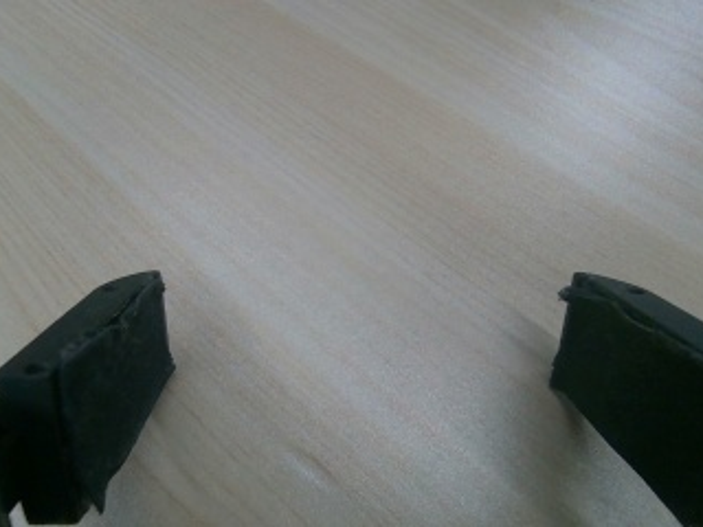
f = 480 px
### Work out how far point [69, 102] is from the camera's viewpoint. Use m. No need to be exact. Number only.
0.13

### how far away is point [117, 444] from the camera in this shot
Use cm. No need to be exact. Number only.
7

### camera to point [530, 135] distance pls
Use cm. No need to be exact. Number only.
14

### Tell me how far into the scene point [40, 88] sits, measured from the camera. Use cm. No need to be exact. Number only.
14

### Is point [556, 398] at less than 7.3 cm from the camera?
No.

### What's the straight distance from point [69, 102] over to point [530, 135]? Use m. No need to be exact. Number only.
0.13

